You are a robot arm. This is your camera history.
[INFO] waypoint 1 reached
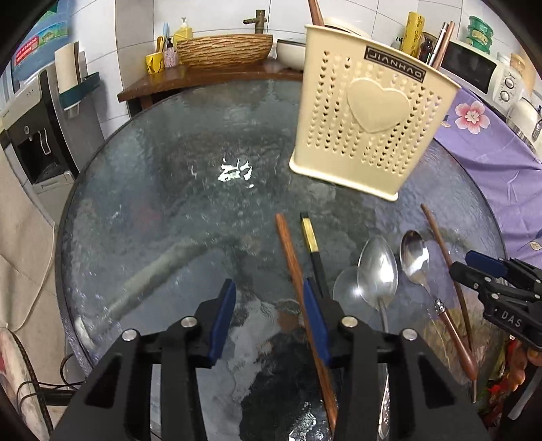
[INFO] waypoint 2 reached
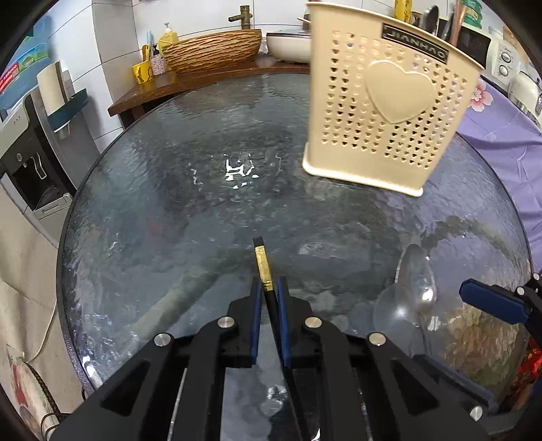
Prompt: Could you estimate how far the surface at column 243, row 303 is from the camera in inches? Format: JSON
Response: {"value_in": 3.8}

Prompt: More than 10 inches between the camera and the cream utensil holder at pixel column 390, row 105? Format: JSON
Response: {"value": false}

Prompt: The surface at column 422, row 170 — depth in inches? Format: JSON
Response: {"value_in": 6.1}

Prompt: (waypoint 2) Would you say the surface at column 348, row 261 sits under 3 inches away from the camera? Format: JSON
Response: {"value": false}

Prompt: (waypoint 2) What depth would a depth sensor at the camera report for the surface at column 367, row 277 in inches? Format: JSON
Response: {"value_in": 5.3}

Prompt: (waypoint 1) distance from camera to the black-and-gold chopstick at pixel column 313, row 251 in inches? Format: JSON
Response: {"value_in": 6.4}

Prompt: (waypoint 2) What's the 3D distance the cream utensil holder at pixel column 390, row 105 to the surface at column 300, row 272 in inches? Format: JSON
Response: {"value_in": 5.6}

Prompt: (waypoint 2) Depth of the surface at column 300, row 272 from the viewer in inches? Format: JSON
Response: {"value_in": 5.5}

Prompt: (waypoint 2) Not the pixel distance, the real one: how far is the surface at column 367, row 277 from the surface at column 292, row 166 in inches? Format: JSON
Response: {"value_in": 5.1}

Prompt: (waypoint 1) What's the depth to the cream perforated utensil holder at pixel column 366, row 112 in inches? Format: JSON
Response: {"value_in": 5.8}

